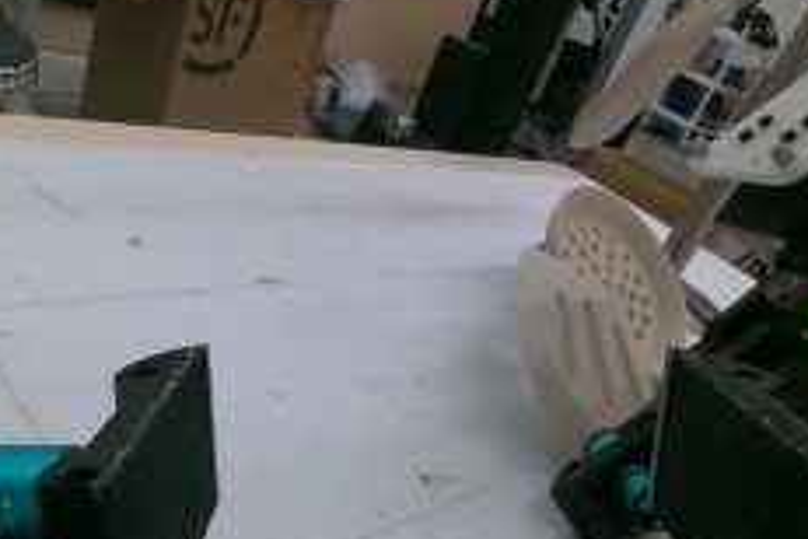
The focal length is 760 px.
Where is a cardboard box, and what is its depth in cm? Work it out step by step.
Pixel: (208, 43)
Edge pixels: (95, 31), (318, 52)
Apparent size = √((318 − 95)² + (52 − 31)²) = 224 px
Physical size ≈ 54.0 cm
Distance from the camera = focal length × physical size ÷ apparent size = 760 × 54.0 ÷ 224 = 183.2 cm
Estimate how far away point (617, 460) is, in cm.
24.0
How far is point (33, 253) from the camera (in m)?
0.28
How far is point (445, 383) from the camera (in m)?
0.31
